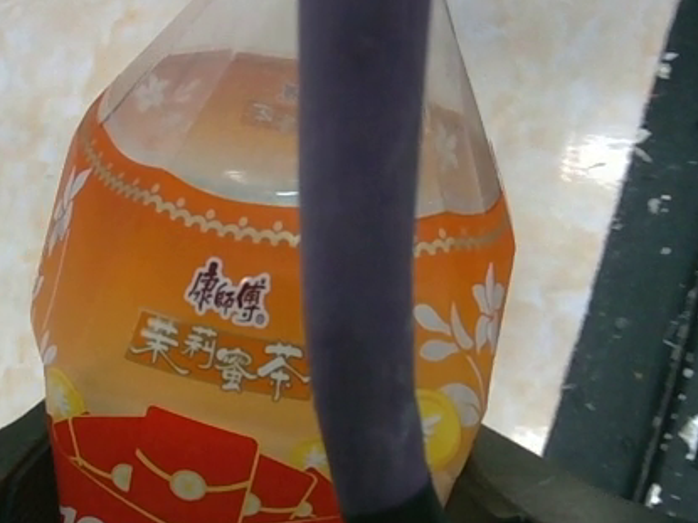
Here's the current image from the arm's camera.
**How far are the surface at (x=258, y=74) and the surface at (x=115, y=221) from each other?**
2.5 centimetres

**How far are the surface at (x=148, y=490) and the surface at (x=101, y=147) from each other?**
4.5 centimetres

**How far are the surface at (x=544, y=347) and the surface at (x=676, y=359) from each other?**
4.9 centimetres

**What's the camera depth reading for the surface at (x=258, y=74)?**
8.8 centimetres

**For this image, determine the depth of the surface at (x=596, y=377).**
30.9 centimetres

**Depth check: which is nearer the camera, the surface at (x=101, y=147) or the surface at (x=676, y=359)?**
the surface at (x=101, y=147)

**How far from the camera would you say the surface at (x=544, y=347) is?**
31.2 centimetres

